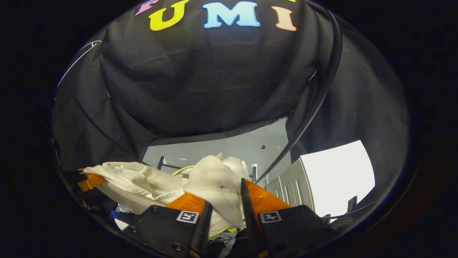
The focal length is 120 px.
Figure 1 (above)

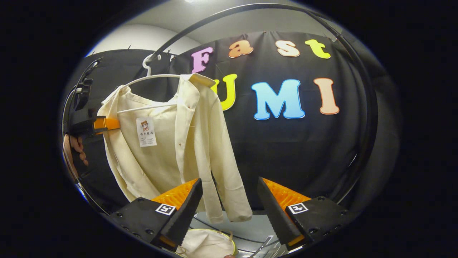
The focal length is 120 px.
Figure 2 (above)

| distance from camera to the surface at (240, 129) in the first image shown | 50.3 in |
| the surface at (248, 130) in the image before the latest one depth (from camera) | 49.7 in |
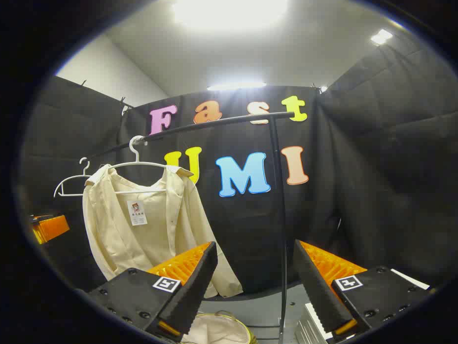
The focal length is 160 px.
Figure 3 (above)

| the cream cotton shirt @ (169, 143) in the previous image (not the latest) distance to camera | 11.1 in |
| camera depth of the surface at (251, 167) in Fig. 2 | 32.0 in |
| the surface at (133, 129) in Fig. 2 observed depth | 9.3 in |
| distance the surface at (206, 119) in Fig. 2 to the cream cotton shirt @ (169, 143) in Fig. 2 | 5.2 in |
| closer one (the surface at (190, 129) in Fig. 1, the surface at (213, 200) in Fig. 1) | the surface at (213, 200) in Fig. 1 |
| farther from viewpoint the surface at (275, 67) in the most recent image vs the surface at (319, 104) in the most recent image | the surface at (275, 67) in the most recent image |
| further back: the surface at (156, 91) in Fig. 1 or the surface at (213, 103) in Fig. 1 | the surface at (213, 103) in Fig. 1 |
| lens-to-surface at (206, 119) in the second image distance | 11.3 in |
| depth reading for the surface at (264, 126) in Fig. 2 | 29.1 in |
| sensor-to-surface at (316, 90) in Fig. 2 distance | 21.5 in |
